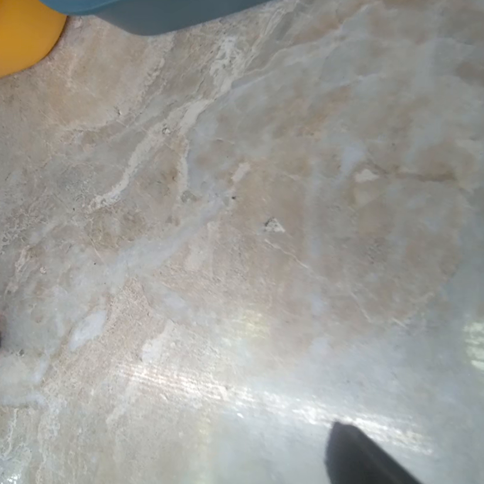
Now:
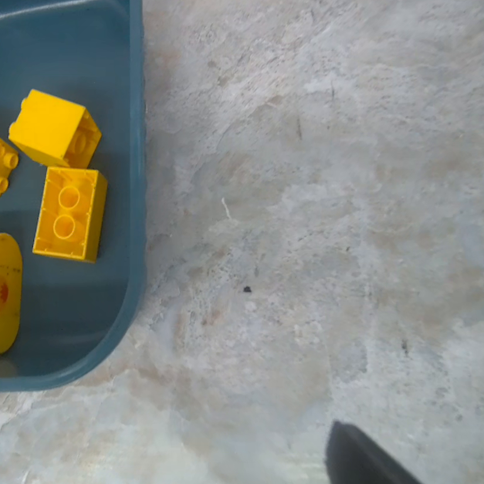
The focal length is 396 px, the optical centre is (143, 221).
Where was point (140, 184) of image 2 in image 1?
out of view
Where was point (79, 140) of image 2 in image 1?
out of view
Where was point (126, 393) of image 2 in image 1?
[364, 36]
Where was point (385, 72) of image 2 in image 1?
out of view
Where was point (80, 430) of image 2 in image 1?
[297, 97]
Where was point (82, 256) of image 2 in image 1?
out of view
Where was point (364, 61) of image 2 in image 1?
out of view
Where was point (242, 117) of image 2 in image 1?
out of view
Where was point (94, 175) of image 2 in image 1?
out of view
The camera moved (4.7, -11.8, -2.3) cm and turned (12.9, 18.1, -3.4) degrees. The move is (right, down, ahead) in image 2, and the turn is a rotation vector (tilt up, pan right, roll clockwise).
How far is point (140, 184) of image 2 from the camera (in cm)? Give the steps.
In image 1: out of view, so can't triangulate
Depth ≈ 17.1 cm
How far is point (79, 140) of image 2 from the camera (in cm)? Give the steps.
In image 1: out of view, so can't triangulate
Depth ≈ 23.5 cm
